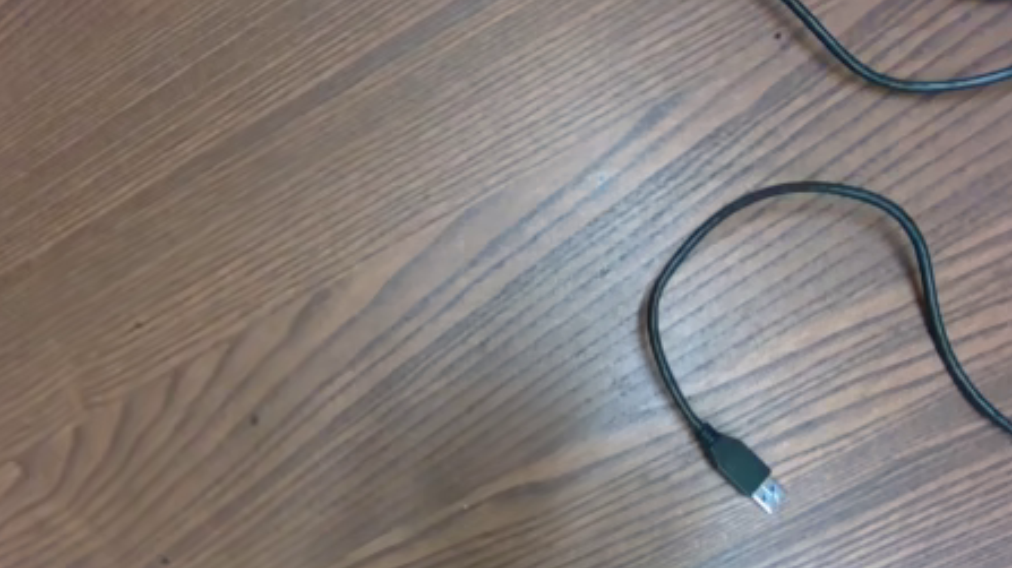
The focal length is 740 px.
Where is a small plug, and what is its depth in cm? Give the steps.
Location: (732, 460)
Edge pixels: (708, 434), (780, 506)
Size in the image = sqrt((780 - 708)**2 + (506 - 434)**2) = 102 px
Real size ~ 4.4 cm
Distance = focal length * real size / size in the image = 740 * 4.4 / 102 = 31.9 cm
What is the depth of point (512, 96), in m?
0.348
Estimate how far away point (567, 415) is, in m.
0.339
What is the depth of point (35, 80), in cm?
38.4
